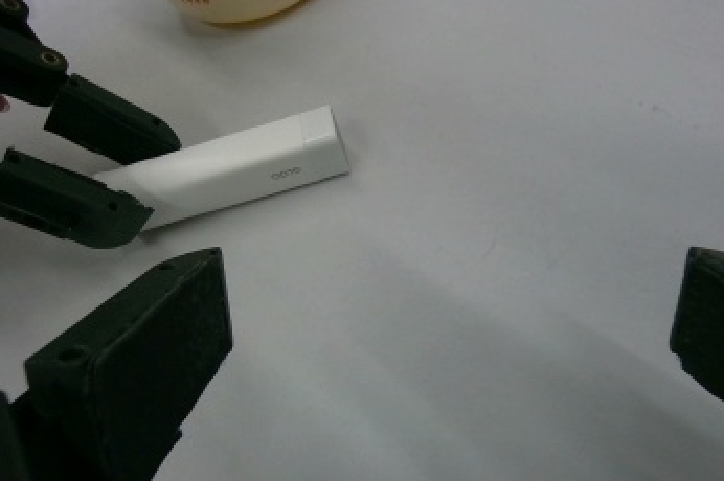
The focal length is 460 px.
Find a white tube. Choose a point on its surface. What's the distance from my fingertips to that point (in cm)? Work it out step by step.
Where the fingertips would meet: pixel (443, 256), depth ≈ 11.2 cm
White tube: pixel (285, 153), depth ≈ 15.8 cm
Forward = object depth - fingertip depth = 15.8 - 11.2 = 4.6 cm
Right of the fingertips ≈ -5.1 cm
Down from the fingertips ≈ -3.3 cm
Total distance = √(forward² + right² + down²) = √(4.6² + (-5.1)² + (-3.3)²) = 7.6 cm
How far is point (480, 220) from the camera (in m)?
0.150
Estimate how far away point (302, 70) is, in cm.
21.0
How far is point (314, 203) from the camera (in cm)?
16.6
